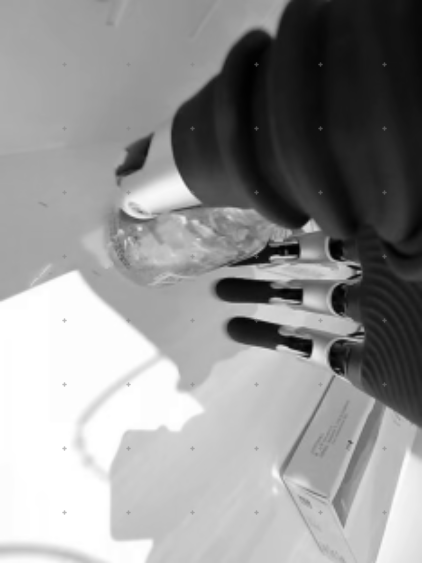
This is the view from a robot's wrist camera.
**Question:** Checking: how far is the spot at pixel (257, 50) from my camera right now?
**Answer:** Approximately 47mm.

